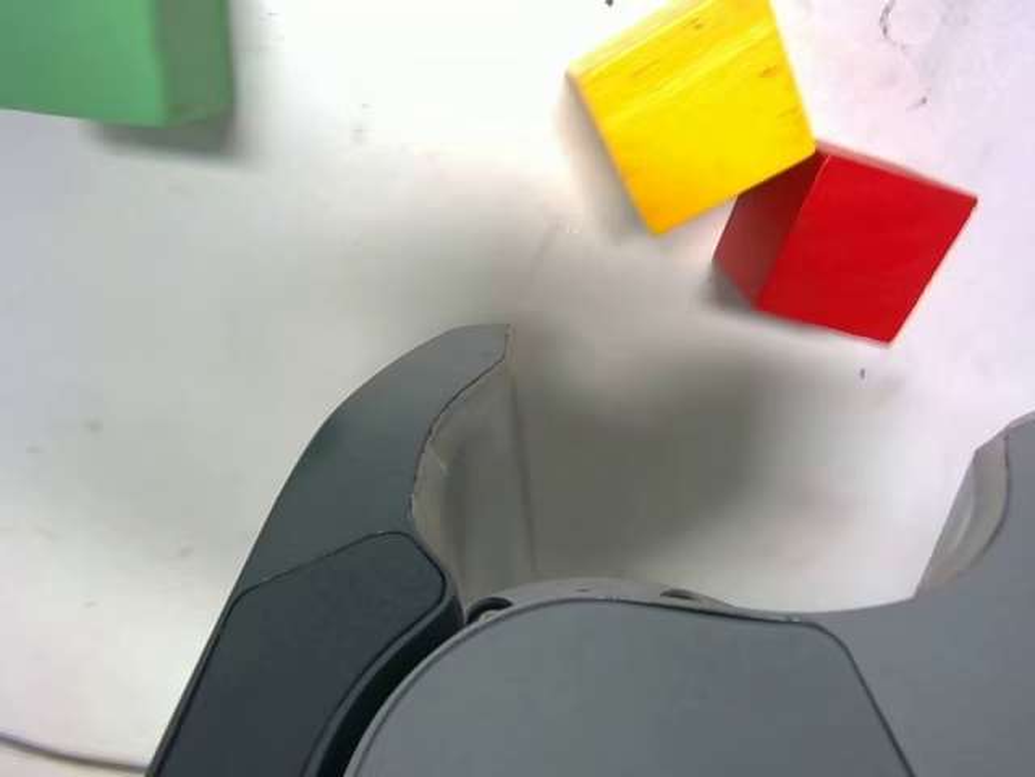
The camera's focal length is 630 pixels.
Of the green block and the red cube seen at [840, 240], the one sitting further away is the red cube.
